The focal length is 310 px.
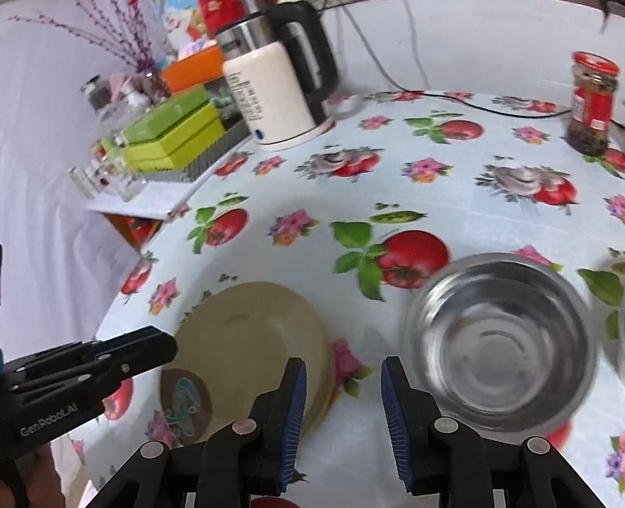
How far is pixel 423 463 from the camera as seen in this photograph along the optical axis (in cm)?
6.1

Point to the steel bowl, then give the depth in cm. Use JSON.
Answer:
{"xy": [503, 342], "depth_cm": 18.4}

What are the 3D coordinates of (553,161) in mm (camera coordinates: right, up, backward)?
(291, 125, -285)

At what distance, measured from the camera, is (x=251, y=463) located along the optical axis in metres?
0.064

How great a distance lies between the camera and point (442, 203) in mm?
295

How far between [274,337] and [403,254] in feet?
0.438

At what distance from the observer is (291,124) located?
47.1cm

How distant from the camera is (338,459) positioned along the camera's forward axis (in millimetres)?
173

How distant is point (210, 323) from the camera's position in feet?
0.850

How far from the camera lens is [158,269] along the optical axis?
40.3 centimetres

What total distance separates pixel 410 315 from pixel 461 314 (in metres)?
0.045

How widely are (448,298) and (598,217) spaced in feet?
0.686

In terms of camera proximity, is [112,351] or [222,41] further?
[222,41]

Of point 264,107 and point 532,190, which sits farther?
point 264,107

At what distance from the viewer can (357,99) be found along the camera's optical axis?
564 mm

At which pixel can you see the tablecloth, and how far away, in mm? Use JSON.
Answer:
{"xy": [467, 206], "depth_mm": 281}

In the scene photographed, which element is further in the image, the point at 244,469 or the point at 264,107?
the point at 264,107

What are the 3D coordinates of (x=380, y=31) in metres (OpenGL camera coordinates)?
(0.133, 0.492, -0.540)

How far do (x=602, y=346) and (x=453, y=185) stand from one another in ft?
0.730
